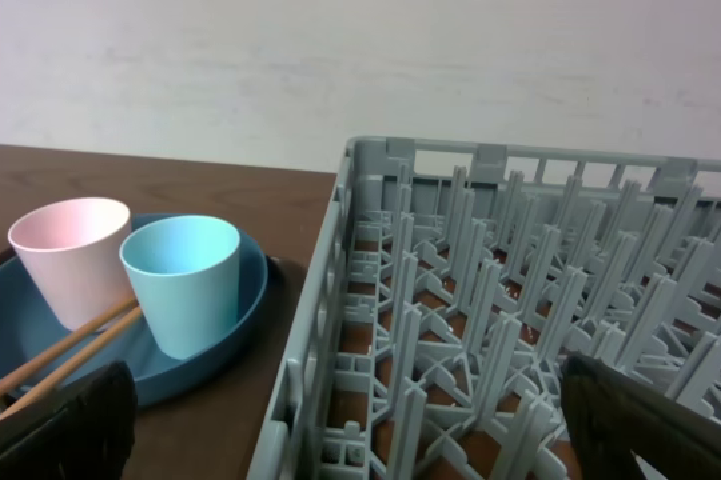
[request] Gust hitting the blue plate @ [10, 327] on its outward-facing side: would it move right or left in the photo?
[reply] right
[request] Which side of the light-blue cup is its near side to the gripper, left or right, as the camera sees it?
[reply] right
